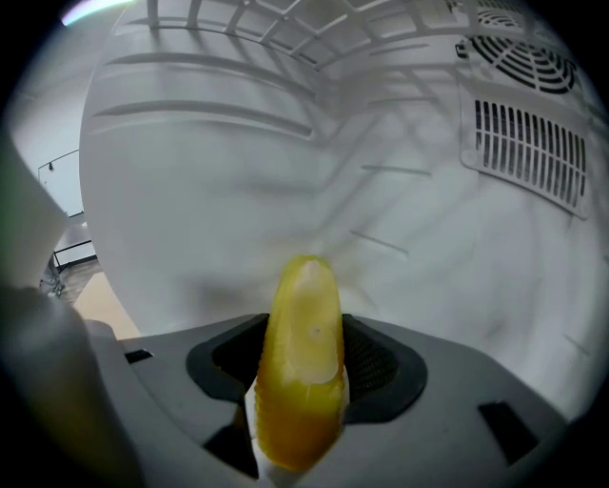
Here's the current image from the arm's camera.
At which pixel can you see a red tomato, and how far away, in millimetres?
No red tomato visible
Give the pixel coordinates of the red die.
Not found
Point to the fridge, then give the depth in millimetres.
(239, 172), 90 millimetres
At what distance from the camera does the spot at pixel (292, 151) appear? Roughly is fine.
Approximately 107 millimetres
